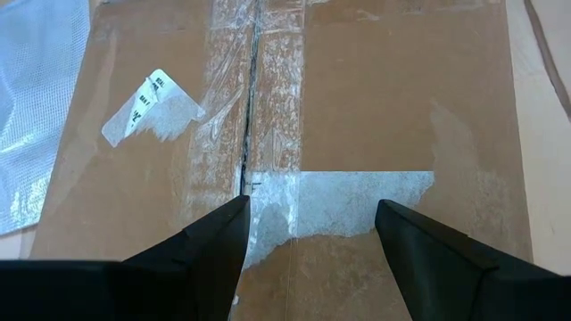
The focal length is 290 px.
As the crow flies, the small white label located at (148,107) to the point at (272,260) is 92 mm.
The distance from the camera to the small white label located at (148,107) is 137 mm.
Between the point at (158,78) and the point at (272,260), the one that lies farther from the camera is the point at (158,78).
The distance separating the point at (409,180) and the point at (401,152) is roughly 11 mm.
